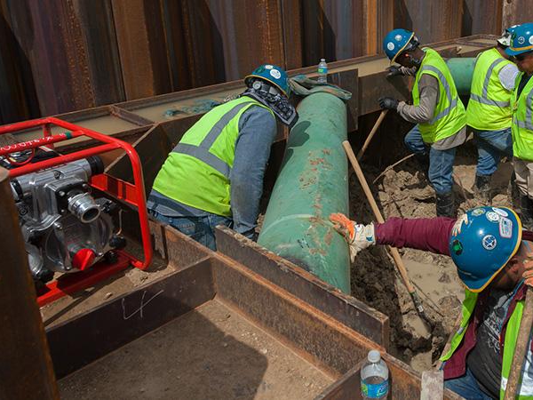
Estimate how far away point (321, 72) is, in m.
6.09
